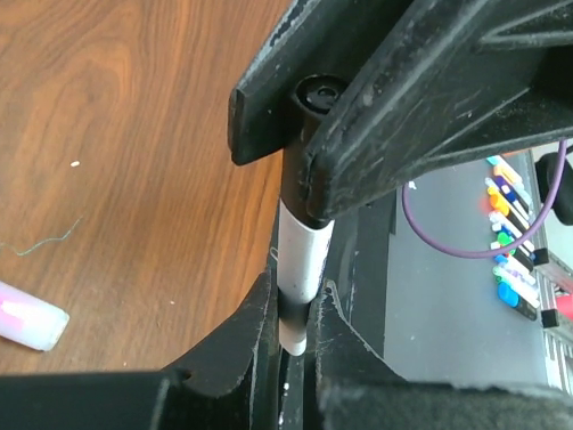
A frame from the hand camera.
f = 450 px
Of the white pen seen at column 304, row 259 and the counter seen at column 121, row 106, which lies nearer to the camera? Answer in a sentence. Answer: Of the white pen seen at column 304, row 259 and the counter seen at column 121, row 106, nearest the camera position is the white pen.
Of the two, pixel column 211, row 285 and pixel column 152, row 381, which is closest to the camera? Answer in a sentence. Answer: When pixel column 211, row 285 and pixel column 152, row 381 are compared by distance to the camera, the closer is pixel column 152, row 381.
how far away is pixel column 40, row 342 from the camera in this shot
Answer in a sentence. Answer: The z-distance from the camera to pixel column 40, row 342 is 246 millimeters.
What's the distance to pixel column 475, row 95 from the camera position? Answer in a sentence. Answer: From the lens, pixel column 475, row 95 is about 78 millimeters away.
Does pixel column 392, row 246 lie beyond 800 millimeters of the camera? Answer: No.
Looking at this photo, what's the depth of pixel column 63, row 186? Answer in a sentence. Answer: Pixel column 63, row 186 has a depth from the camera of 289 millimeters.
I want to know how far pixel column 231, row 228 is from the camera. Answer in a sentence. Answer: Judging by eye, pixel column 231, row 228 is 365 millimeters from the camera.
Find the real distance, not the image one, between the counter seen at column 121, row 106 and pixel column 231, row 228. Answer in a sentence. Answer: As the crow flies, the counter seen at column 121, row 106 to pixel column 231, row 228 is 123 millimeters.
